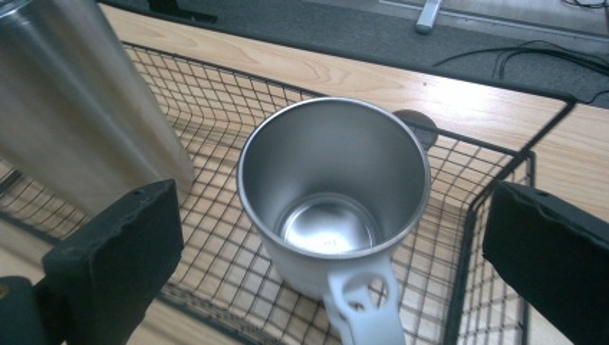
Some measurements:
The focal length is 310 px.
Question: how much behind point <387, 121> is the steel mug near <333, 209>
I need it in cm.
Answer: Roughly 7.2 centimetres.

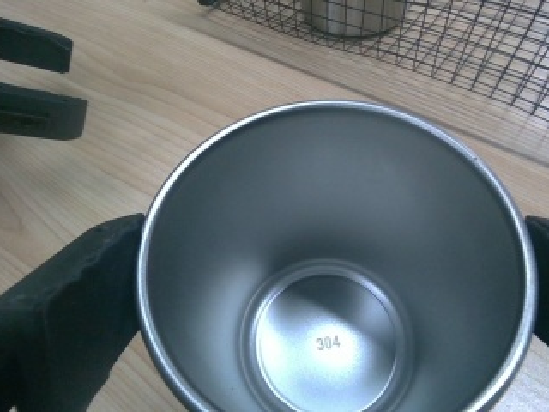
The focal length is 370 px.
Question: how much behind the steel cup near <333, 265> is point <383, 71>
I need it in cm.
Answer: Roughly 13.8 centimetres.

